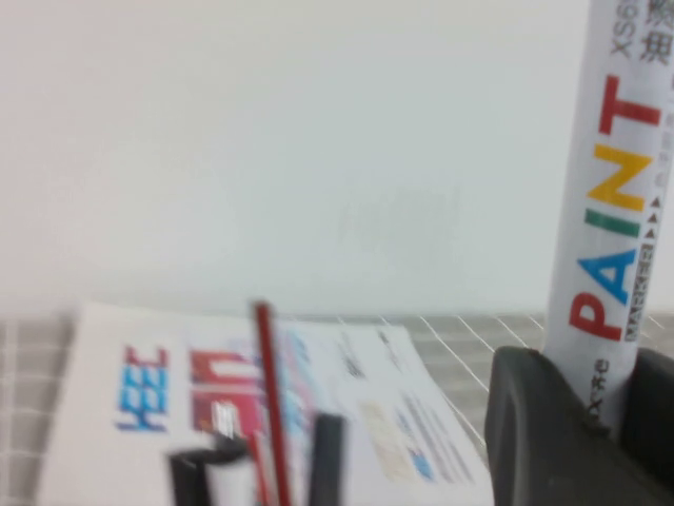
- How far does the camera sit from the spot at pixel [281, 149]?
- Around 52.3 centimeters.
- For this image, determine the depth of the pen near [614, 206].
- I'd say 10.0 centimeters.
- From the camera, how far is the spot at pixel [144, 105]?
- 47.8 centimeters or so.
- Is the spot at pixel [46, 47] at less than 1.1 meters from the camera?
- Yep
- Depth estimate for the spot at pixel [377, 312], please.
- Close to 63.2 centimeters.
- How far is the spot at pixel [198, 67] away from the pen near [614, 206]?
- Roughly 42.5 centimeters.
